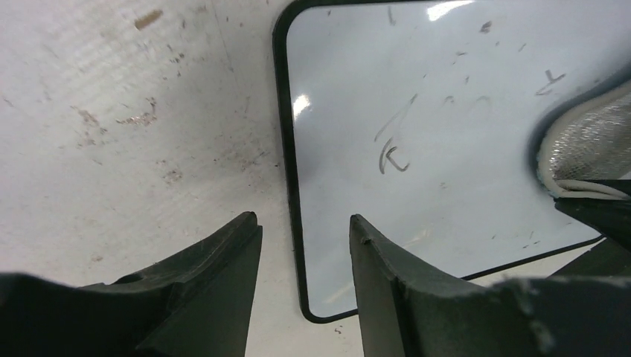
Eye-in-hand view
### In three-dimensional space, how far apart are point (590,306) and point (242,330)?
4.2 inches

### In three-dimensional space, how far apart are point (299,191) and point (201,91)?
3.0 inches

### In three-dimensional space, how far apart are point (309,247) and point (618,134)?
8.5 inches

